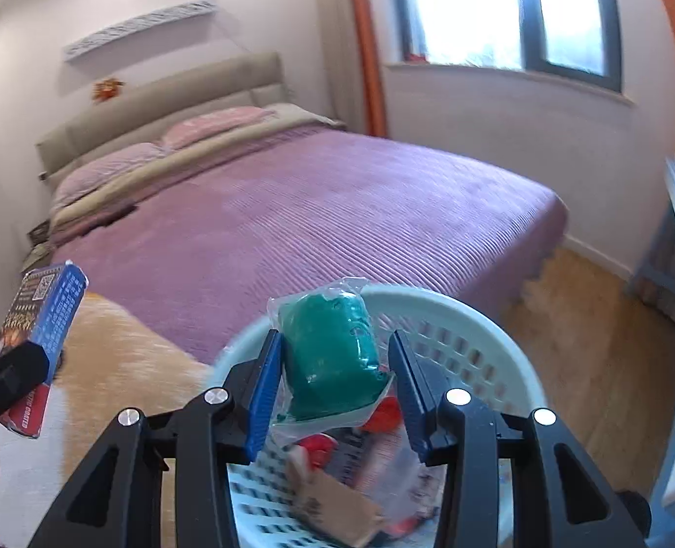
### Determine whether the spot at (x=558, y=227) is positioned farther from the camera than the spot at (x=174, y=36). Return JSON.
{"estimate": false}

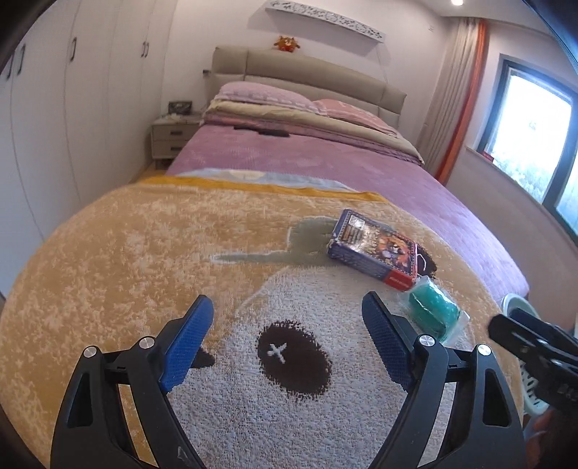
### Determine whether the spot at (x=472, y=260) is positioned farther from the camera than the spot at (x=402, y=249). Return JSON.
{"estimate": true}

